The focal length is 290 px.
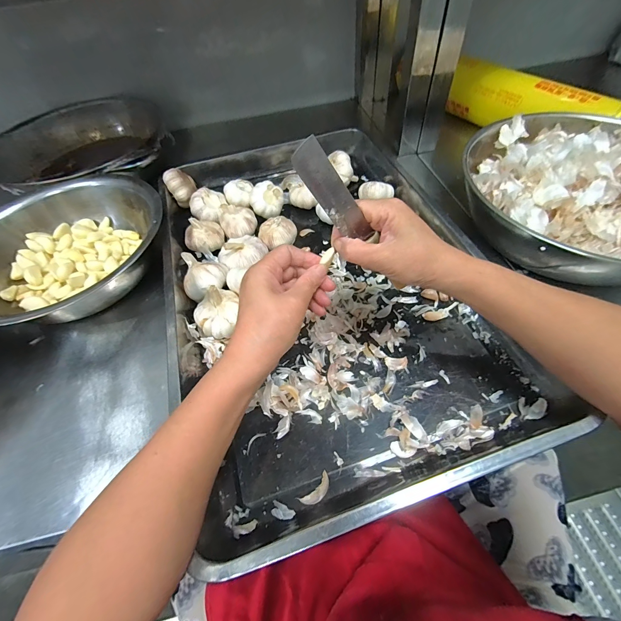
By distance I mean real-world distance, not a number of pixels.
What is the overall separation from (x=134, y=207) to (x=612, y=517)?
93.2cm

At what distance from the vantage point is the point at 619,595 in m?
0.42

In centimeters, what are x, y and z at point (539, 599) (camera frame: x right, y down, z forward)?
(31.8, 40.1, 39.9)

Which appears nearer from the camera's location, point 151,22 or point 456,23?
point 456,23

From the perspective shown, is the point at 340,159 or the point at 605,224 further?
the point at 340,159

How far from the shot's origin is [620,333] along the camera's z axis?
225 mm

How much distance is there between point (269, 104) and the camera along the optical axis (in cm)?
106.5

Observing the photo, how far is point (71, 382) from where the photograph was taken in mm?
372

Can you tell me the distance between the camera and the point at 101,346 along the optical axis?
39.5 cm

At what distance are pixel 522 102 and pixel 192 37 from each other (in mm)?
969

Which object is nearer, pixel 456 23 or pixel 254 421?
pixel 254 421

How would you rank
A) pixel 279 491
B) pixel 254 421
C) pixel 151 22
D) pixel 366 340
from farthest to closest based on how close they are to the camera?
pixel 151 22 → pixel 366 340 → pixel 254 421 → pixel 279 491

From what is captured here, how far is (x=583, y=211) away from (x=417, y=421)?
33.0cm

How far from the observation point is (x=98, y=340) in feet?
1.31

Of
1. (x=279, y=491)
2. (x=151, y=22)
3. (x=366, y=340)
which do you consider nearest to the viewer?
(x=279, y=491)

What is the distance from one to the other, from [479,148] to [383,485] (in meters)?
0.52

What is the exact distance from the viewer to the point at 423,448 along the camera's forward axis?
29.0cm

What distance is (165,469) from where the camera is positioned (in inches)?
7.92

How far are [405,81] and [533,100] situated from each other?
0.24m

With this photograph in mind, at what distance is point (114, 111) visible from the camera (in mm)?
647

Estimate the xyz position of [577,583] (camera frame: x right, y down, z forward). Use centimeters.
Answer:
(40.2, 41.1, 43.1)

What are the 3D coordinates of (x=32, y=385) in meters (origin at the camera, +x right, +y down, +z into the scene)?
(-0.347, 0.094, 0.376)

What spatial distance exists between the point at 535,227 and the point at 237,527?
455mm
